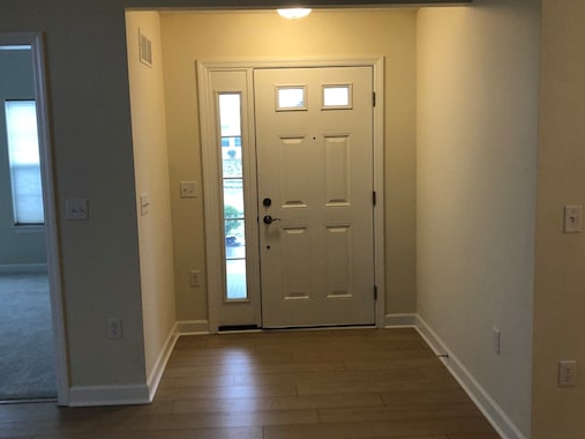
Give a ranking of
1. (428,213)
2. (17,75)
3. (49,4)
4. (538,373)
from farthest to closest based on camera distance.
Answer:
(17,75)
(428,213)
(49,4)
(538,373)

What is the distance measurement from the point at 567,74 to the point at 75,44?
235cm

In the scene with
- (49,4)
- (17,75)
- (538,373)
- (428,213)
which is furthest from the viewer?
(17,75)

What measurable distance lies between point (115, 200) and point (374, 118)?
2.02m

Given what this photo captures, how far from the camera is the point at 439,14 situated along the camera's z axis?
10.8 feet

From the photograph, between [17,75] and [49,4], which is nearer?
[49,4]

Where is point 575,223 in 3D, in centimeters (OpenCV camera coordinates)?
(118, 2, 214)

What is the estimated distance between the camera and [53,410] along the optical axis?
112 inches

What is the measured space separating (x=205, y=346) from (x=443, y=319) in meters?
1.69

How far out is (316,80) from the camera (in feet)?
12.5

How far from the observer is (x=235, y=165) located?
12.8ft

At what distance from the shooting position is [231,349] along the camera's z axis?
3.66 meters

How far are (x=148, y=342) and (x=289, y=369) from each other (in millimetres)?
915

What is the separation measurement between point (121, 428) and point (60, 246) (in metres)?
1.01

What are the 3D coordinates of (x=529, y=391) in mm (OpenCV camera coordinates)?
(1032, 748, 2240)

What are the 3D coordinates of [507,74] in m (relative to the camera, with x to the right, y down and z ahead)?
(0.99, -0.67, 2.36)

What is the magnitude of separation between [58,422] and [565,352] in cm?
252

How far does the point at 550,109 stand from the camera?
208 cm

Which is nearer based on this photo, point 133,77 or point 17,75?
point 133,77

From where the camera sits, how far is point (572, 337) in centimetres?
219

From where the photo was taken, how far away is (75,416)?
2.77 metres

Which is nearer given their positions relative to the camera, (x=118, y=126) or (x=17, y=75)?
(x=118, y=126)

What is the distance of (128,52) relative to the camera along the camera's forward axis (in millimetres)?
2735
